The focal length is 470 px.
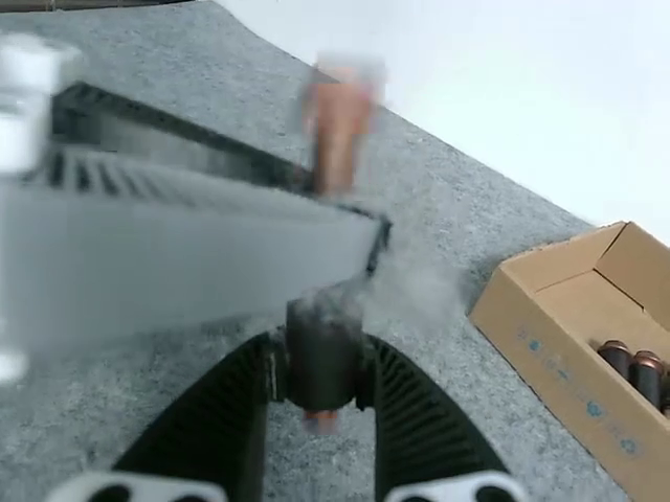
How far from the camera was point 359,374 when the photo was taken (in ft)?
0.40

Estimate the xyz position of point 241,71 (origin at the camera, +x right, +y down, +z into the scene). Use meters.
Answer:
(-0.124, -0.212, 0.558)

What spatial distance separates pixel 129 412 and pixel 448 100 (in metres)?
0.41

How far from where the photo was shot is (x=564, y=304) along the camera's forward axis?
1.131 ft

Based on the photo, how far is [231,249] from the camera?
82 millimetres

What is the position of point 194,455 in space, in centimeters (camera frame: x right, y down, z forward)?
(-2.6, 3.5, 8.1)

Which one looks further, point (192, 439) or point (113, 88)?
point (113, 88)

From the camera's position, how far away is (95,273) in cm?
6.6

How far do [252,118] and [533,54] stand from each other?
26.8 centimetres

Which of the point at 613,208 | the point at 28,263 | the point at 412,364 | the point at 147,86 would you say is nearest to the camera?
the point at 28,263

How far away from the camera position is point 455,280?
34.3cm

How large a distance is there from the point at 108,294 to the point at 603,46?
1.432 ft

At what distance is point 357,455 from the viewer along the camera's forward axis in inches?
8.96

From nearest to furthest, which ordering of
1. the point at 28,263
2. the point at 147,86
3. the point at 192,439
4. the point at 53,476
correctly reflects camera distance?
the point at 28,263
the point at 192,439
the point at 53,476
the point at 147,86

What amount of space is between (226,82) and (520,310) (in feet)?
1.34

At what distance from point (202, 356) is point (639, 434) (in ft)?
0.74

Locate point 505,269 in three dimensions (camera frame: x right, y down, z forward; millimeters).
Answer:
(93, 11, 278)

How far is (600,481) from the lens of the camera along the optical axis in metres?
0.24

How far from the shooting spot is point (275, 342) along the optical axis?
4.64 inches

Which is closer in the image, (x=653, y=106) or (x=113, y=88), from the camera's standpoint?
(x=653, y=106)

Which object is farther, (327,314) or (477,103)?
(477,103)

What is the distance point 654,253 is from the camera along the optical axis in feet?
1.15

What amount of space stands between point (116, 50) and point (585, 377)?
0.56m
